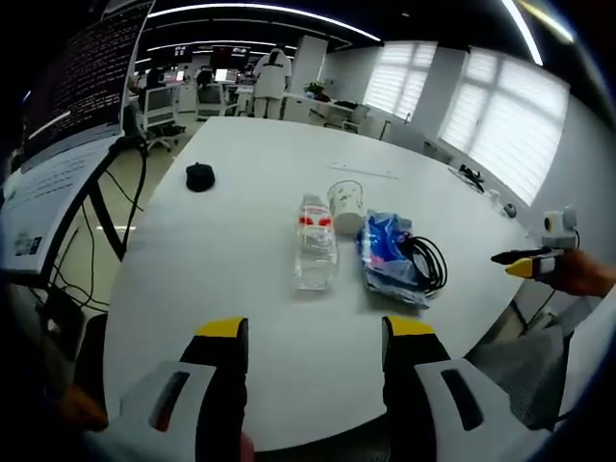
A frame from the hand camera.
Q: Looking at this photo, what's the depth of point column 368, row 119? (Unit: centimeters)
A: 310.4
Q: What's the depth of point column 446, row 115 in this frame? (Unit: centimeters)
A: 229.3
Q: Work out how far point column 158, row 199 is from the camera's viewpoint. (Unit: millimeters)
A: 306
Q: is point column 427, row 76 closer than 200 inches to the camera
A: yes
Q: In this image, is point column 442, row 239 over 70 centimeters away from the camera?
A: no
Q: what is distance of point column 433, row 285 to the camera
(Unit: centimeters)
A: 29.4
